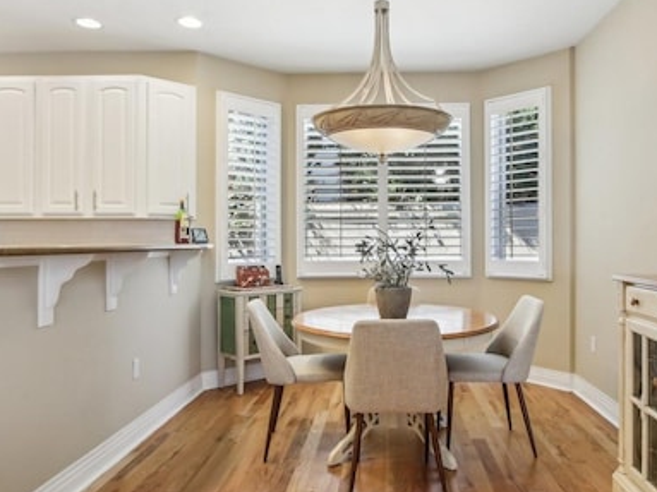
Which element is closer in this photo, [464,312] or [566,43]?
[464,312]

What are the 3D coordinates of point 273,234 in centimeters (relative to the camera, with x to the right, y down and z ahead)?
(-49, -12, 463)

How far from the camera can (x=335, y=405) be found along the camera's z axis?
3737mm

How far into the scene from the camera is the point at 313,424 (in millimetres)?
3369

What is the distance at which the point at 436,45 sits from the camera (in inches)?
152

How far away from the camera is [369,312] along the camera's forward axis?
315 cm

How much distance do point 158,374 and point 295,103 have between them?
8.71 feet

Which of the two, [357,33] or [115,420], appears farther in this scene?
[357,33]

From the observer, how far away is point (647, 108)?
271 centimetres

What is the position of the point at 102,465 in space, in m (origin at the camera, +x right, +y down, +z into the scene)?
(-1.19, 1.17, 2.81)

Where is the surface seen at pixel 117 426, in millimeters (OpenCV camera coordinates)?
(-1187, 1026, 2991)

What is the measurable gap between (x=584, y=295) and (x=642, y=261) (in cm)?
96

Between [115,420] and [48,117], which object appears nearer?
[115,420]

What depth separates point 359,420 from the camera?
95.9 inches

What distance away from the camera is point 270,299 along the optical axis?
423 centimetres

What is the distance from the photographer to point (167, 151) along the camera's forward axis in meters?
3.97

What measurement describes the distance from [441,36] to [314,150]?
1.55m

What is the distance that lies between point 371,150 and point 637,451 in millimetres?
2068

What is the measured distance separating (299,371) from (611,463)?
1795mm

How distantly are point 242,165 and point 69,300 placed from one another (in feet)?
7.21

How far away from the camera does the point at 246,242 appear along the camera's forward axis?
4.49 m
